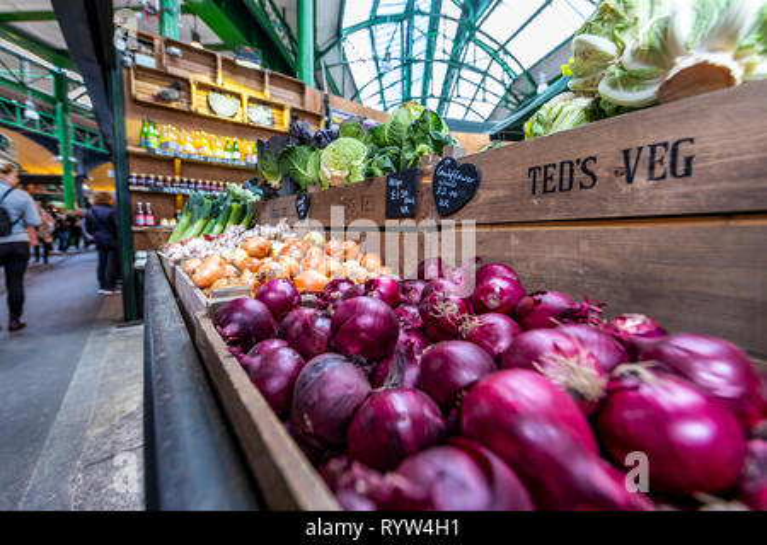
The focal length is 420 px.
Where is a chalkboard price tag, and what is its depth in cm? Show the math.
Location: (454, 184)
Edges: (440, 215), (464, 164)
Size in the image = √((464 - 440)² + (215 - 164)²) = 56 px
Real size ≈ 12.4 cm
Depth = focal length · real size / size in the image = 420 · 12.4 / 56 = 93.0 cm
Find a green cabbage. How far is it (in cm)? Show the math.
Location: (561, 114)
Edges: (525, 128), (595, 101)
Size in the image = √((595 - 525)² + (128 - 101)²) = 75 px
Real size ≈ 15.5 cm
Depth = focal length · real size / size in the image = 420 · 15.5 / 75 = 86.8 cm
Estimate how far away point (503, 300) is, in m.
0.646
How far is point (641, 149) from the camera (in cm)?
61.7
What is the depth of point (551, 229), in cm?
74.6
